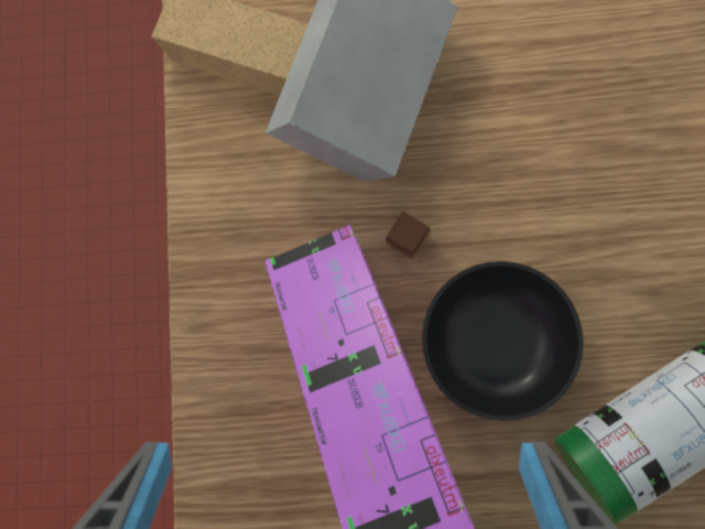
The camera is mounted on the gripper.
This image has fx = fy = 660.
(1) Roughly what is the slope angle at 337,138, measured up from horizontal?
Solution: 32 deg
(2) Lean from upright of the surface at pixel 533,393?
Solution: 39 deg
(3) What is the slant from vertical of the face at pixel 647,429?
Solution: 66 deg
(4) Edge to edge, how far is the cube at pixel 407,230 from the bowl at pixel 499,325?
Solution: 29 millimetres
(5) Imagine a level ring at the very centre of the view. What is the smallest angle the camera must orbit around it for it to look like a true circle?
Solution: 10 deg
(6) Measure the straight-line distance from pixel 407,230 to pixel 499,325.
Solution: 88 millimetres
